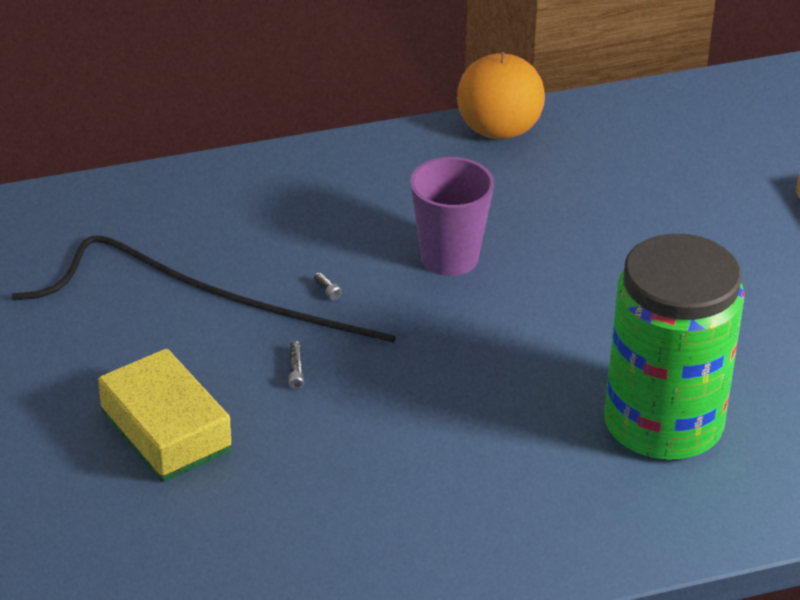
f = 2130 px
**Question:** How long do you think the jar is?
**Answer:** Somewhere around 0.17 metres.

**Question:** Tell me the distance from the viewpoint to the jar.
**Answer:** The jar sits about 1.49 metres away.

**Question:** Let me know the depth of the bolt at (x=328, y=287).
**Answer:** Roughly 1.69 metres from the viewpoint.

**Question:** What's the cup's width?
**Answer:** Maybe 0.06 metres.

**Question:** Give me the longest visible dimension of the cup.
**Answer:** My estimate is 0.10 metres.

